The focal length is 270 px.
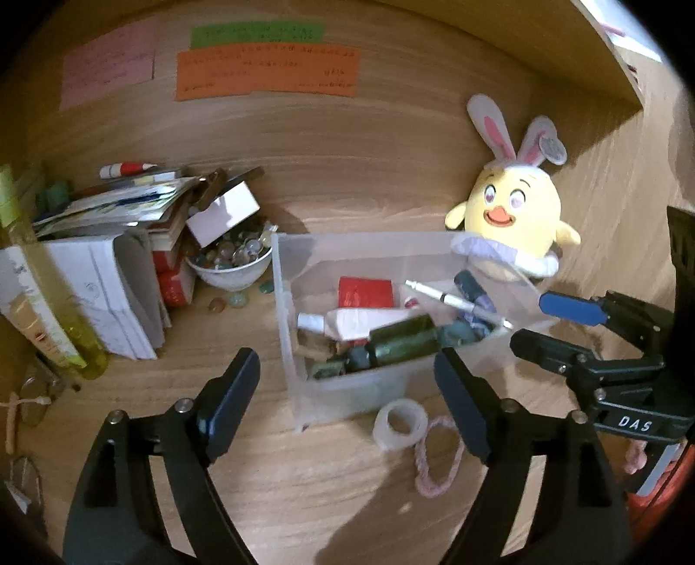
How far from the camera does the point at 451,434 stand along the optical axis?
18.7cm

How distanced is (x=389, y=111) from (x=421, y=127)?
0.054m

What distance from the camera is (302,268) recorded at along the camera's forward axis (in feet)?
0.914

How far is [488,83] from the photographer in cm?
27.9

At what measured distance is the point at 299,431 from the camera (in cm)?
18.1

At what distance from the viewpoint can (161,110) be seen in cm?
19.9

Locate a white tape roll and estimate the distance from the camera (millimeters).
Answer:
[400,423], 195 millimeters

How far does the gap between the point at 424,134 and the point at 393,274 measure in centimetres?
20.3

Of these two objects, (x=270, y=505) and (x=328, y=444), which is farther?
(x=328, y=444)

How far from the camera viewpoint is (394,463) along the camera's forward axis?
16.7 centimetres

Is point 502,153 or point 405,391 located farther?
point 502,153

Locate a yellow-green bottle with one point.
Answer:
[57,304]

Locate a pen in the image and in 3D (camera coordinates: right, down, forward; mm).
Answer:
(451, 300), at (119, 22, 289)

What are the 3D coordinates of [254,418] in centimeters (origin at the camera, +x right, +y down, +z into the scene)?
(-7.4, 11.0, 18.4)

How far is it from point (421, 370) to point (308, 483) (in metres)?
0.116

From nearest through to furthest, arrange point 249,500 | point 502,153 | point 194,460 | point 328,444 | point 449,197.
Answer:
point 194,460, point 249,500, point 328,444, point 502,153, point 449,197

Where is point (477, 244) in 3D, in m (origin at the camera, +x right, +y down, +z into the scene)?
(0.171, -0.049, 0.320)

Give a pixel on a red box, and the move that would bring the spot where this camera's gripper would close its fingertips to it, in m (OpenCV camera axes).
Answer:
(364, 292), offset (0.018, -0.024, 0.140)

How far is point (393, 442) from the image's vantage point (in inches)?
6.47

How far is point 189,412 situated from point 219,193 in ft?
0.723

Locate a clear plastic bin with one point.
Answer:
(284,304)

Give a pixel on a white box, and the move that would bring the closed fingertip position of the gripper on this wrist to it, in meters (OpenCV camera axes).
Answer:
(223, 212), offset (-0.121, -0.102, 0.106)

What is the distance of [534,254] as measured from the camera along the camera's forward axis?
0.291 meters
